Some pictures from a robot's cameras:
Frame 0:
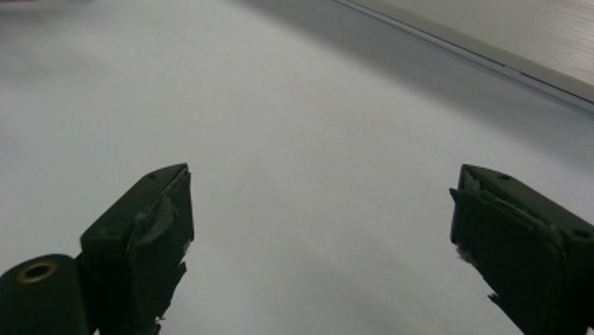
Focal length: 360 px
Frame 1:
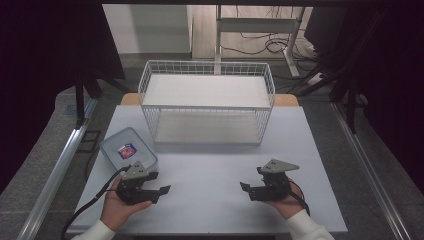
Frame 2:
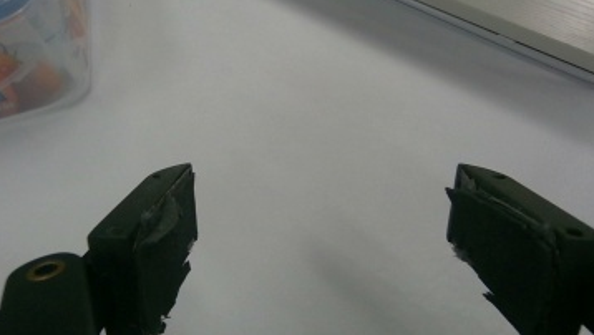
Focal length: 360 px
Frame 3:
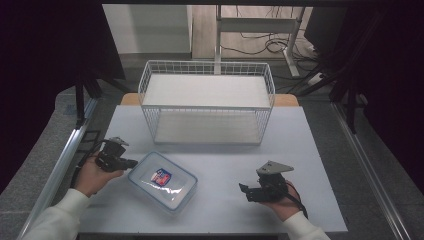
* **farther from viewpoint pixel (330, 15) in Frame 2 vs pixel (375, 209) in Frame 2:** pixel (330, 15) in Frame 2
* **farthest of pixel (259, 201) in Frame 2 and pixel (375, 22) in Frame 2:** pixel (375, 22) in Frame 2
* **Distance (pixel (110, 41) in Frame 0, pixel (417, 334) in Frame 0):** 276 millimetres
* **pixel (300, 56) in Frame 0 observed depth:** 246 millimetres
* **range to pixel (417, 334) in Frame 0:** 152 millimetres
